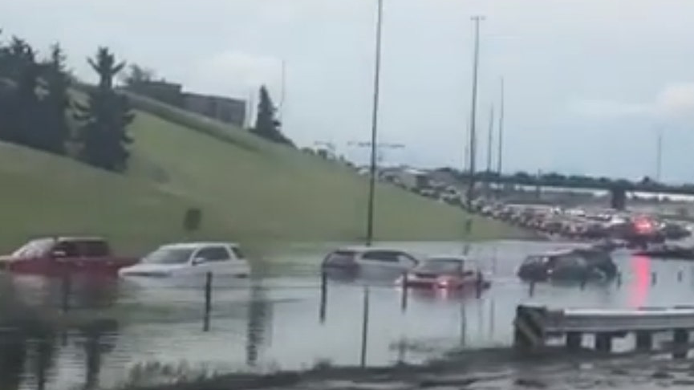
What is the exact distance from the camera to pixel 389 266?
65.0 m

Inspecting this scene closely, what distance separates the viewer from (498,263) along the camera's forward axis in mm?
77654

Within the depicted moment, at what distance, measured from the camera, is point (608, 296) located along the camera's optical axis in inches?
2338

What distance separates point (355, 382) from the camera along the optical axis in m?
26.3

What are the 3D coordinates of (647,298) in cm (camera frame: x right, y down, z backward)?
(882, 302, -5883)

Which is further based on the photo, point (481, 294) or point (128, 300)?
point (481, 294)

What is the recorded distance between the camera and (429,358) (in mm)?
31767

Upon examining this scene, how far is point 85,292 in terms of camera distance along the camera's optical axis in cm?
5006

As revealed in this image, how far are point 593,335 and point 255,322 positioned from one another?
329 inches

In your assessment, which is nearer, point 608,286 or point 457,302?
point 457,302

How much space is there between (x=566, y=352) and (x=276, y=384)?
8526mm

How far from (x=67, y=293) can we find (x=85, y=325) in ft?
39.8

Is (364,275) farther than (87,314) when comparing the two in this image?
Yes

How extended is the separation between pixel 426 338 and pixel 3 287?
16876 millimetres

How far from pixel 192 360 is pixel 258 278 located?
31481 millimetres

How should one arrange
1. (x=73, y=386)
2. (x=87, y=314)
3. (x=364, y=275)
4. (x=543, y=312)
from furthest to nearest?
(x=364, y=275) > (x=87, y=314) > (x=543, y=312) > (x=73, y=386)

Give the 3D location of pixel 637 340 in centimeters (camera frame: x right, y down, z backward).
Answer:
(522, 262, -3606)

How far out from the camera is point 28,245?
6387 cm

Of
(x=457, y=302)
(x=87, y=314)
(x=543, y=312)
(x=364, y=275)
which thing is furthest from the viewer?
(x=364, y=275)

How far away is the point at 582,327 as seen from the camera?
108 ft

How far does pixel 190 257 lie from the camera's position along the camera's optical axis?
60.4m

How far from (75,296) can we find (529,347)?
18.3 meters

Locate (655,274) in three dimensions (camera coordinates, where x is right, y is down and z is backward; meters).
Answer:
(11.97, 3.10, -78.01)
